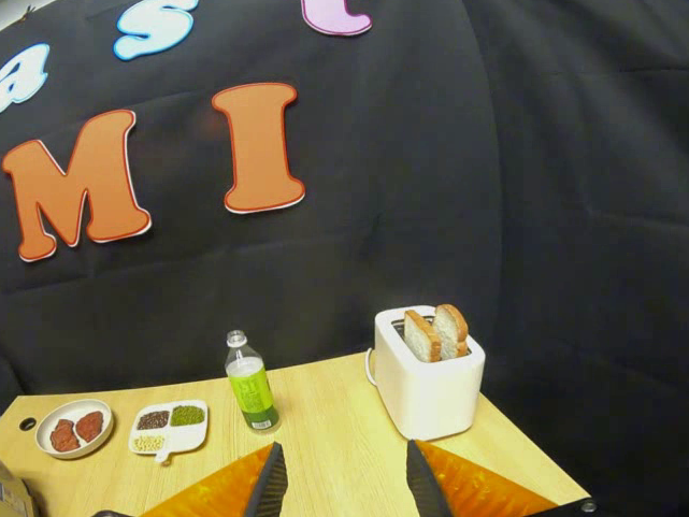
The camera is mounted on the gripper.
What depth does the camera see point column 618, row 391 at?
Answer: Roughly 50.0 centimetres.
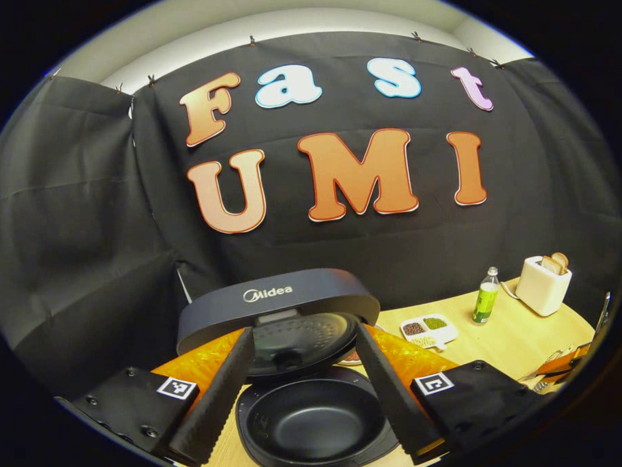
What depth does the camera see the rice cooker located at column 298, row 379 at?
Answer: Roughly 30.5 centimetres.
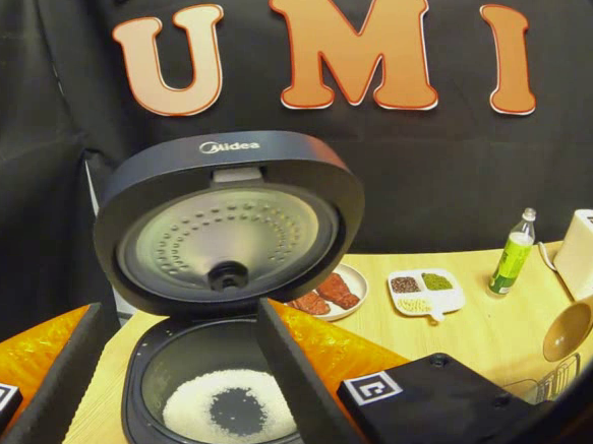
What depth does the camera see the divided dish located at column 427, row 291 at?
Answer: Roughly 64.1 centimetres.
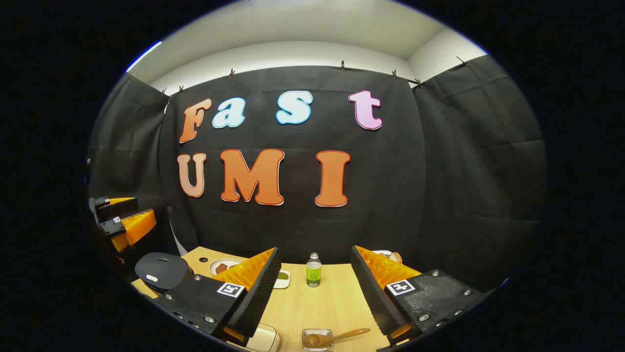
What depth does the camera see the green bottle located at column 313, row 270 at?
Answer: Roughly 51.0 centimetres.
